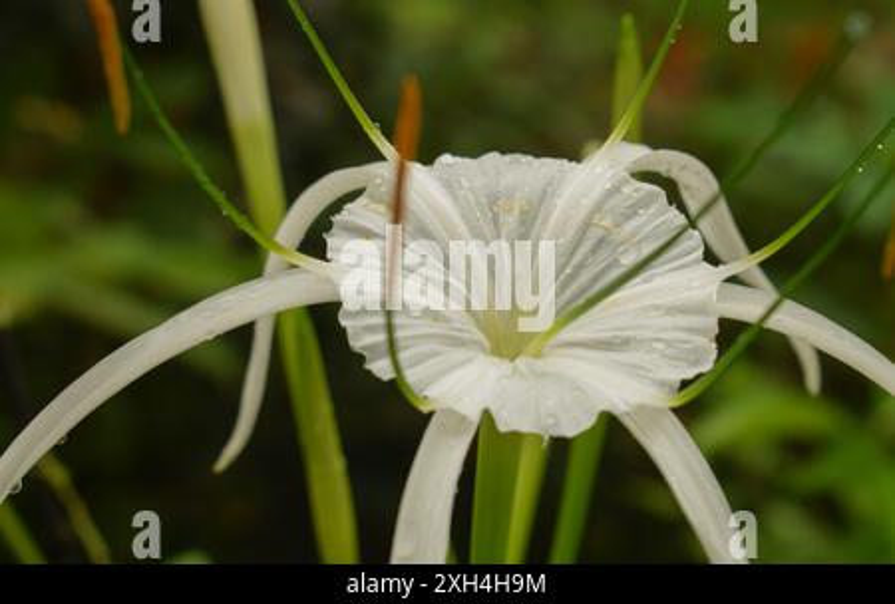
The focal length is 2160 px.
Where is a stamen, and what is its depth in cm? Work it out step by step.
Position in the image: (406, 151)
Endpoints: (406, 398), (410, 76)
Apparent size = √((410 − 406)² + (398 − 76)²) = 322 px
True size ≈ 4.7 cm
Distance from the camera = focal length × true size / apparent size = 2160 × 4.7 / 322 = 31.5 cm
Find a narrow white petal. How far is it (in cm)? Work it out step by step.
Position in the image: (271, 267)
Endpoints: (215, 469), (335, 171)
Apparent size = √((335 − 215)² + (469 − 171)²) = 321 px
True size ≈ 5.7 cm
Distance from the camera = focal length × true size / apparent size = 2160 × 5.7 / 321 = 38.4 cm
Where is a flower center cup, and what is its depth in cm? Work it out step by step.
Position in the image: (522, 285)
Endpoints: (331, 257), (716, 320)
Apparent size = √((716 − 331)² + (320 − 257)²) = 390 px
True size ≈ 6.5 cm
Distance from the camera = focal length × true size / apparent size = 2160 × 6.5 / 390 = 36.0 cm
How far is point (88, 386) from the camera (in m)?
0.33
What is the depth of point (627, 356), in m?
0.35
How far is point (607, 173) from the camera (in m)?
0.38
